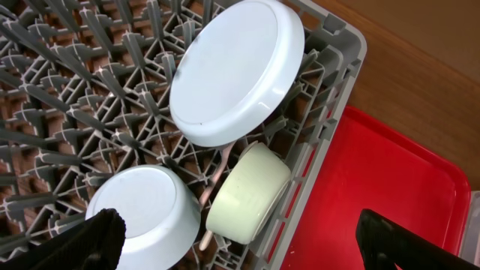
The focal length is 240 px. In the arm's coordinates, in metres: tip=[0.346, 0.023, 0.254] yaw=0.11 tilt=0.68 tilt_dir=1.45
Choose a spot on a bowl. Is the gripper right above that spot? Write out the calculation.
Bowl: at (154, 202)
Going straight down, the gripper lands at: (211, 200)
Error right in the image ≈ -0.056 m
Error up in the image ≈ -0.003 m
Image right, in the arm's axes = (cos(yaw), sin(yaw)) = (cos(0.11), sin(0.11)) = (0.994, 0.110)
Image up, in the arm's axes = (-sin(yaw), cos(yaw)) = (-0.110, 0.994)
Move = error right · image right + error up · image up = -0.056 · (0.994, 0.110) + (-0.003) · (-0.110, 0.994) = (-0.055, -0.009) m
New position = tip + move = (0.346, 0.023) + (-0.055, -0.009) = (0.291, 0.014) m
Length of the move = √((-0.055)² + (-0.009)²) = 0.056 m
Lined up (within 0.02 m)? 0.056 ≥ 0.02, so no
